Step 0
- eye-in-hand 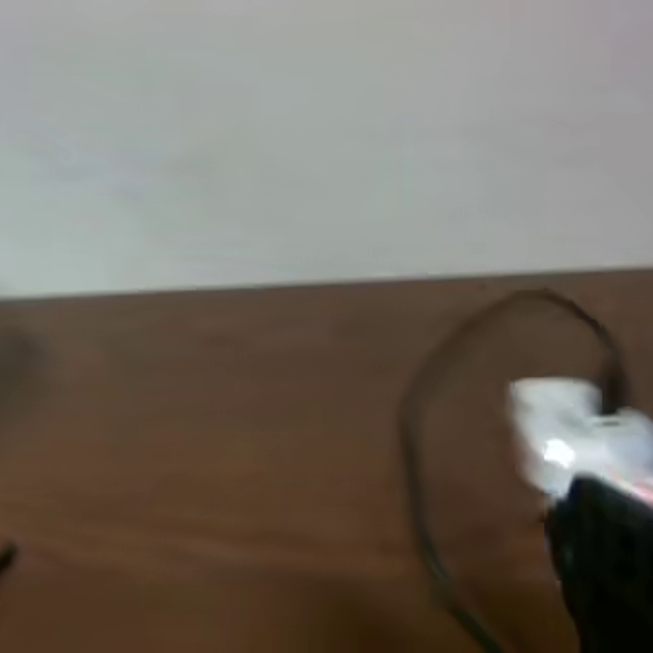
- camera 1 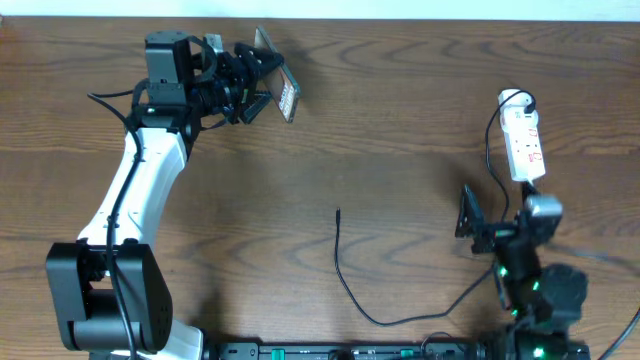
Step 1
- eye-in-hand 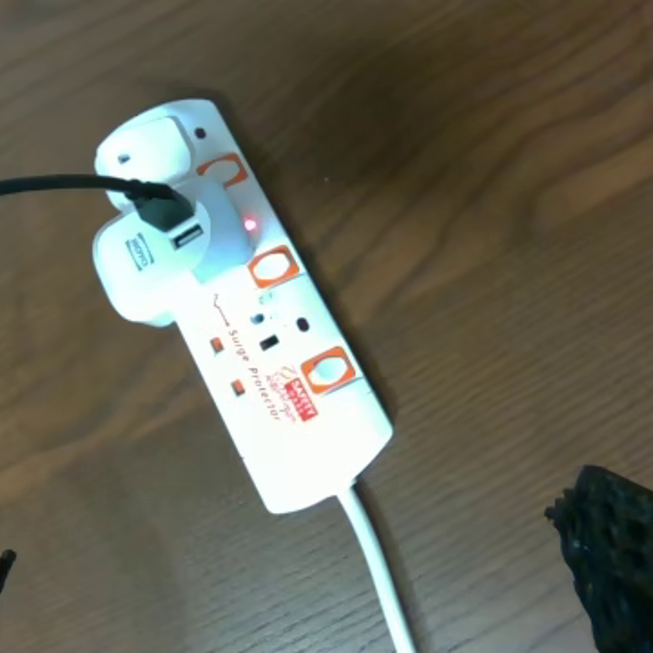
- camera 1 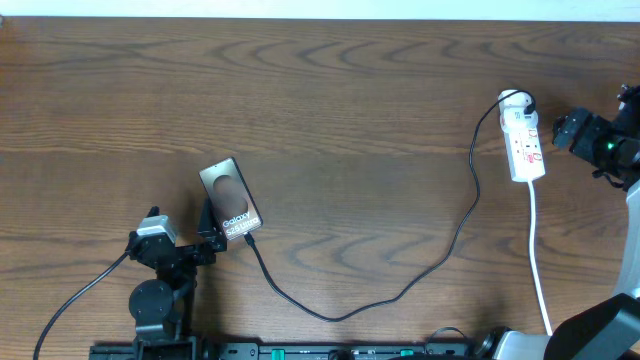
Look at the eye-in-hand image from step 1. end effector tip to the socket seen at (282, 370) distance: 0.171 m
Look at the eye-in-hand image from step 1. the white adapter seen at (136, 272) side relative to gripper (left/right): left
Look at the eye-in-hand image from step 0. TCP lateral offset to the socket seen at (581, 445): right by 0.183 m
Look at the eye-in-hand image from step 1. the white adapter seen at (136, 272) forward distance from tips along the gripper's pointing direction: 0.164 m
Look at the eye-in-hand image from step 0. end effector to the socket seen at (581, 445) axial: 0.197 m
